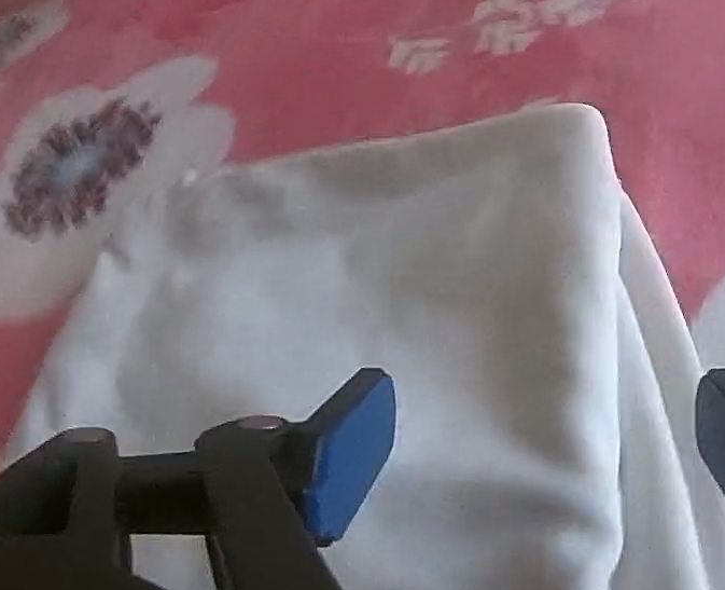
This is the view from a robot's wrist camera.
<question>Please give distance of the surface at (5,73) from the surface at (509,341). I need it in centimetres.</question>
<answer>I get 68.9 centimetres.</answer>
<question>Can you tell how far the surface at (509,341) is from the camera, in centimetres?</question>
<answer>That's 20.9 centimetres.</answer>
<question>Can you tell how far the surface at (625,211) is from the camera, in centimetres?</question>
<answer>That's 24.9 centimetres.</answer>
<question>What's the 3D distance the surface at (91,443) to the surface at (4,107), in centimetres?</question>
<answer>Around 64.8 centimetres.</answer>
<question>Distance of the surface at (582,172) relative to the surface at (625,211), in centimetres?</question>
<answer>That's roughly 1.9 centimetres.</answer>
<question>What's the camera's distance to the surface at (582,172), in centimetres?</question>
<answer>Estimated at 25.2 centimetres.</answer>
<question>Find the distance between the surface at (5,73) and the camera. I need it in centimetres.</question>
<answer>Estimated at 72.7 centimetres.</answer>
